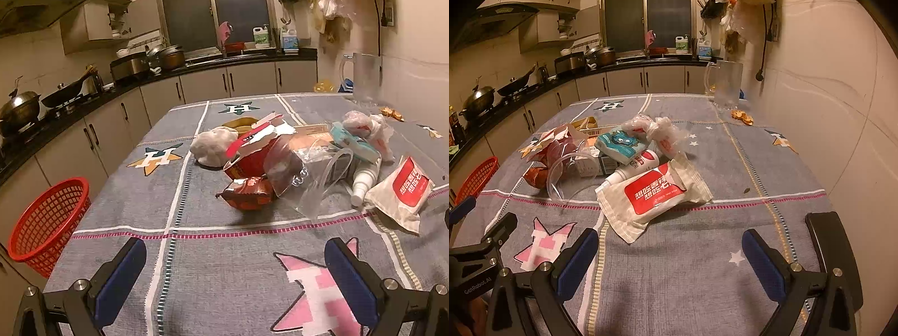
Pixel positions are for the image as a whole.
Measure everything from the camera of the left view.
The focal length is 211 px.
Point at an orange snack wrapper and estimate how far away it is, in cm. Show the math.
Location: (248, 192)
Endpoints: (222, 198), (273, 190)
Span in pixels = √((273 − 222)² + (198 − 190)²) = 52 px
True span ≈ 4.7 cm
Depth = focal length × true span / span in pixels = 211 × 4.7 / 52 = 19.1 cm
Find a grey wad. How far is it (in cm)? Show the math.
Location: (212, 147)
Endpoints: (204, 166), (219, 126)
Span in pixels = √((219 − 204)² + (166 − 126)²) = 43 px
True span ≈ 5.9 cm
Depth = focal length × true span / span in pixels = 211 × 5.9 / 43 = 29.0 cm
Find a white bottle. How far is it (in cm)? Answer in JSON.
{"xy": [364, 183], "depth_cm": 19.6}
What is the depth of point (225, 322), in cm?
12.3
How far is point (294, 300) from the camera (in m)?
0.13
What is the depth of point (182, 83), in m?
1.48
